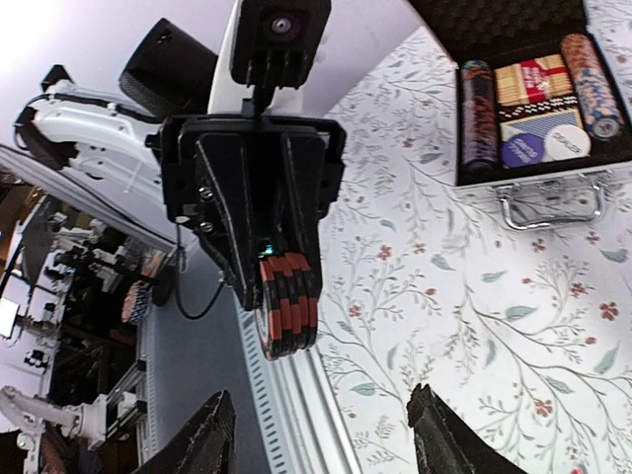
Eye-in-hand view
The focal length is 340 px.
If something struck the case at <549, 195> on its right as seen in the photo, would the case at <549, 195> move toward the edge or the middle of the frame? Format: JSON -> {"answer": "the middle"}
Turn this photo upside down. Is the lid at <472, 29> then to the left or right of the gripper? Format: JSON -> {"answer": "left"}
